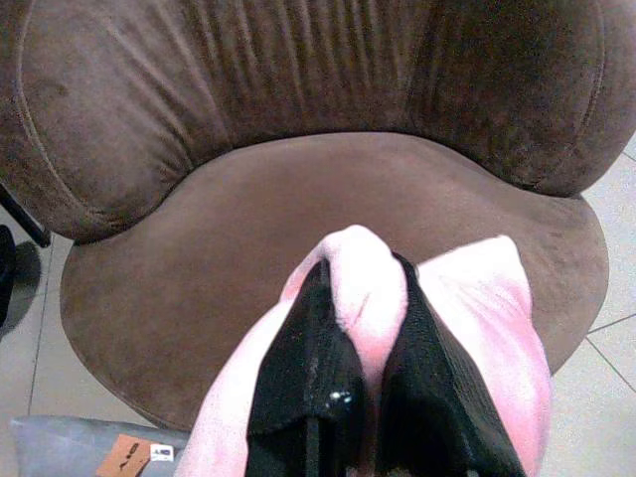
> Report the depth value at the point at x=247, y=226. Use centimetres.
Around 56.7 cm.
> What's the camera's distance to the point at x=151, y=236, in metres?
Around 0.592 m.
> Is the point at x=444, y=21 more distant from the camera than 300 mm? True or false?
True.
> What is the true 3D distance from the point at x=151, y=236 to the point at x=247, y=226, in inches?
Around 5.8 in.
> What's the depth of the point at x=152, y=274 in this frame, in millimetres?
Around 534 mm.
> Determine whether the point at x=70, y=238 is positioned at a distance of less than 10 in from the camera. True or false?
False.
